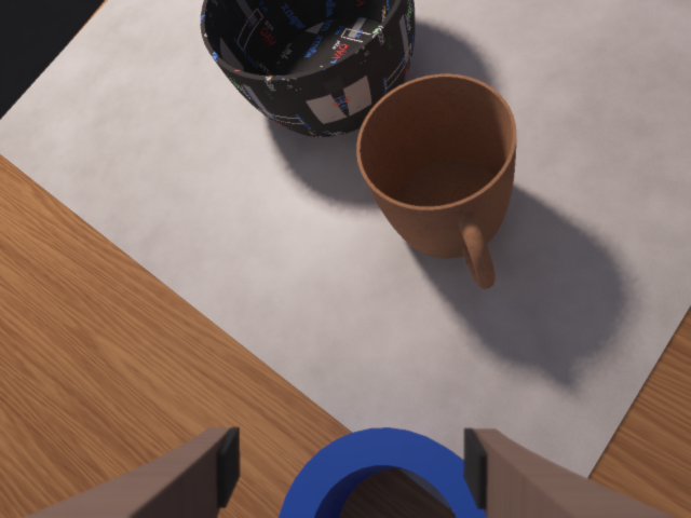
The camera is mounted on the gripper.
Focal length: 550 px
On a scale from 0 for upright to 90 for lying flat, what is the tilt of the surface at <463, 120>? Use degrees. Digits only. 3
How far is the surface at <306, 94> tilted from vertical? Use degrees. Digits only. 2
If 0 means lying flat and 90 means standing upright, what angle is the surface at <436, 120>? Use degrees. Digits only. 87
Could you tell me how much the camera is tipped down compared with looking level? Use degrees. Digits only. 63
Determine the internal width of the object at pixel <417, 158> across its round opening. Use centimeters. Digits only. 8.2
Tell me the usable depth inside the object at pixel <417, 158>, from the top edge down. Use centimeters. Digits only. 7.9
